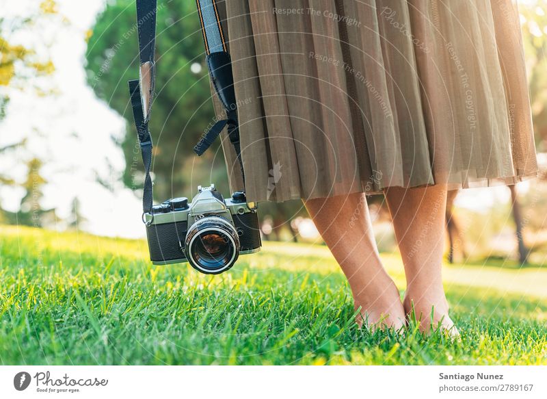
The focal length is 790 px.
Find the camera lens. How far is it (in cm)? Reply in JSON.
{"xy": [212, 245], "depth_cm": 92.4}
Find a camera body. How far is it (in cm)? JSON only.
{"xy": [202, 230], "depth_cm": 90.1}
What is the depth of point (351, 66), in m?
0.913
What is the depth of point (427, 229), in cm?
96.1
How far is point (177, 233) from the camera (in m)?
0.949
